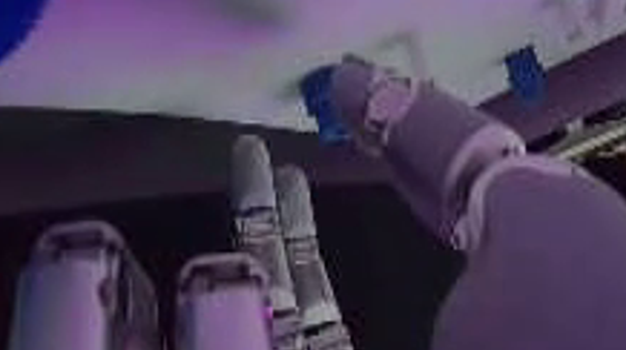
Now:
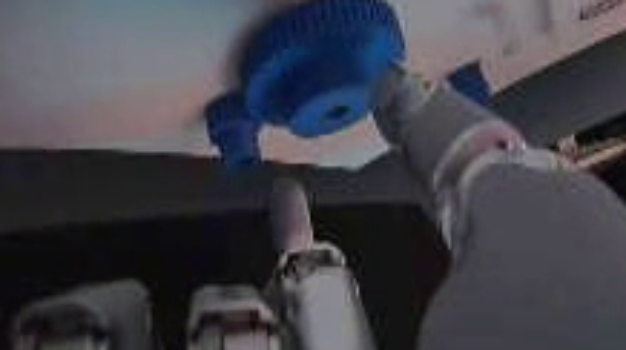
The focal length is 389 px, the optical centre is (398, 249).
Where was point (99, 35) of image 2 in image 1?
[235, 1]
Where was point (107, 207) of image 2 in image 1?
[171, 179]
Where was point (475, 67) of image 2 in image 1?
[529, 50]
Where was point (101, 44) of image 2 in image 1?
[234, 10]
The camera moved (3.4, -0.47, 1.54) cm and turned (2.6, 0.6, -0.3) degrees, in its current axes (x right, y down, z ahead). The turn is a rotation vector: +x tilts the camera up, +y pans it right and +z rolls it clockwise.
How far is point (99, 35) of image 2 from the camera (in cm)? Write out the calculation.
In image 1: (235, 1)
Lens distortion: too large to triangulate
Depth ~ 7.8 cm
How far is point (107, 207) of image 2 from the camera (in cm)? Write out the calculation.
In image 1: (171, 179)
Lens distortion: too large to triangulate
Depth ~ 18.8 cm
